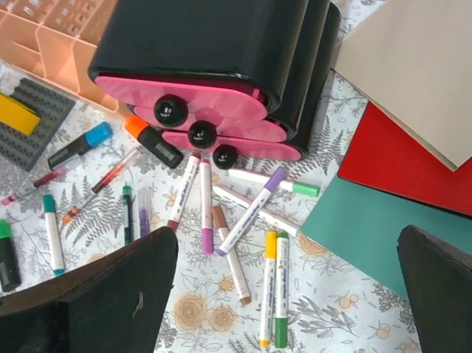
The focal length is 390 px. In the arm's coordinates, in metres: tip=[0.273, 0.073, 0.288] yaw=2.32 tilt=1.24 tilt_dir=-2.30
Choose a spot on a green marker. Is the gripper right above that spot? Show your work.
Green marker: at (281, 291)
Going straight down, the gripper lands at: (363, 292)
Gap right in the picture ≈ -0.085 m
Gap up in the picture ≈ 0.003 m
Picture right, in the arm's axes = (cos(yaw), sin(yaw)) = (cos(2.32), sin(2.32)) = (-0.681, 0.732)
Picture up, in the arm's axes = (-sin(yaw), cos(yaw)) = (-0.732, -0.681)
Move = gap right × picture right + gap up × picture up = -0.085 × (-0.681, 0.732) + 0.003 × (-0.732, -0.681) = (0.056, -0.064) m
Target = tip + move = (0.273, 0.073) + (0.056, -0.064) = (0.329, 0.009) m
Distance to move = √(0.056² + (-0.064)²) = 0.085 m
Lined up (within 0.02 m)? 0.085 ≥ 0.02, so no
